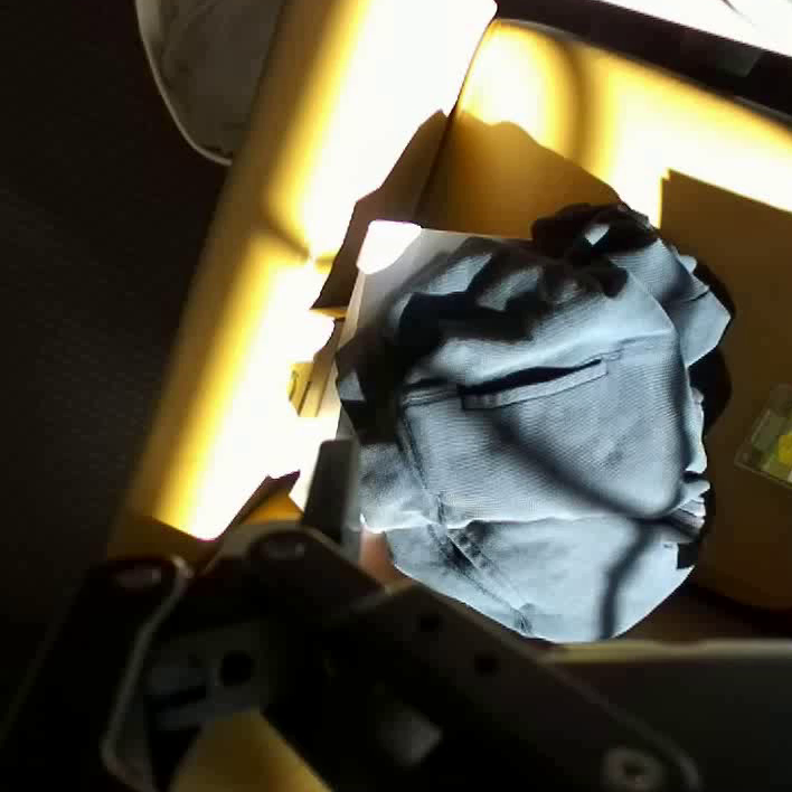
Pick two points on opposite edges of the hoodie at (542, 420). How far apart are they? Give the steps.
Actual size ~ 33.0 cm
Edges: (342, 412), (708, 428)
Apparent size = sqrt((708 - 342)**2 + (428 - 412)**2) = 366 px
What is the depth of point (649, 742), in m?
0.072
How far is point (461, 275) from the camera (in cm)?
65.7
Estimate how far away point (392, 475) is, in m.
0.634
